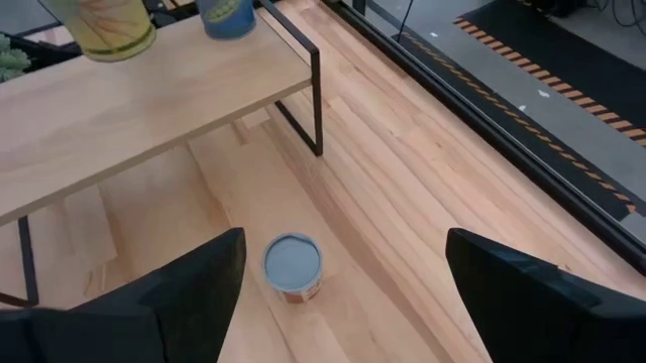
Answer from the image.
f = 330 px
Input: What is the remaining forward travel for the fingers to reach the blue-lidded can near (232, 28) (m)? Reply in plain English.
Output: The approach-axis offset between the TCP and the blue-lidded can near (232, 28) is 0.346 m.
Input: What lateral offset separates the blue-lidded can near (232, 28) from the gripper's fingertips (m)? Reply in plain English.
Output: The left-right offset of the blue-lidded can near (232, 28) with respect to the end effector is 0.119 m left.
Input: Based on the wrist camera, what up or down move of the end effector aligns it with the blue-lidded can near (232, 28) (m)? Reply in plain English.
Output: The gripper-frame vertical offset from the gripper line to the blue-lidded can near (232, 28) comes out to 0.093 m up.
